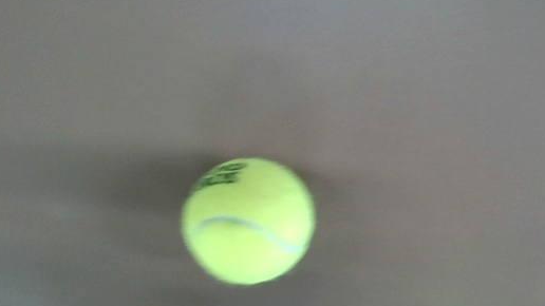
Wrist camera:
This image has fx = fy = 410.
**Not the length, the width: how wide is the tennis ball? (Unit: mm)**
68 millimetres.

**Estimate the camera's range to the tennis ball. (Unit: mm)**
192 millimetres.

